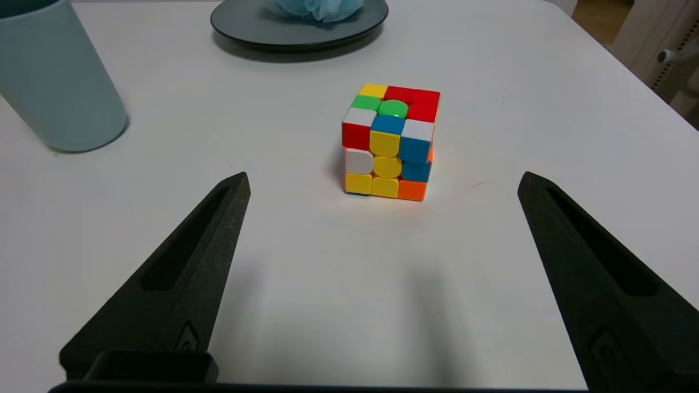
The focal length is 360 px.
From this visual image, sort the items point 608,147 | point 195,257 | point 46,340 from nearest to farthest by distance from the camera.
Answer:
point 195,257
point 46,340
point 608,147

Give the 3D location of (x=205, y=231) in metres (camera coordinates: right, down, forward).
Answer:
(-0.040, 0.008, 0.097)

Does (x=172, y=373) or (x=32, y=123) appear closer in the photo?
(x=172, y=373)

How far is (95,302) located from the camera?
0.196 m

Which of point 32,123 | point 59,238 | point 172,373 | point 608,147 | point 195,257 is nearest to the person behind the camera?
point 172,373

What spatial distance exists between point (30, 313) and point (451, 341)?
225 mm

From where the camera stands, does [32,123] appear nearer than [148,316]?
No

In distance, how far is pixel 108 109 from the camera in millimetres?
288

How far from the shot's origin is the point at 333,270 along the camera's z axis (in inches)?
8.26

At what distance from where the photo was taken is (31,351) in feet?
0.580

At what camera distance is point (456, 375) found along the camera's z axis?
16.8 centimetres

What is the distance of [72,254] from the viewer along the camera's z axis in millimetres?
218

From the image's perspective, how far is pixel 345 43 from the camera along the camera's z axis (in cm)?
43.0

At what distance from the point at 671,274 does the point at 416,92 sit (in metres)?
0.188

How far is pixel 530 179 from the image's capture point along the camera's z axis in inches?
4.70

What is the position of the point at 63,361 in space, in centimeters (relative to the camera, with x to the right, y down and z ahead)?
(-5.2, 2.9, 6.3)

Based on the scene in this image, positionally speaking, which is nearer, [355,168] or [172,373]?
[172,373]

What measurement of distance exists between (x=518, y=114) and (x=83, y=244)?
1.176ft

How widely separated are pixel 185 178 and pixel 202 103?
0.112m

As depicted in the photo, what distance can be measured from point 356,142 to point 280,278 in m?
0.094

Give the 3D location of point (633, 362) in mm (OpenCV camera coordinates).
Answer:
(56, 32, 71)

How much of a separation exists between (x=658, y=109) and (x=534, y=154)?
0.530ft

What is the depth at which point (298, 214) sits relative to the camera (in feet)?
0.793
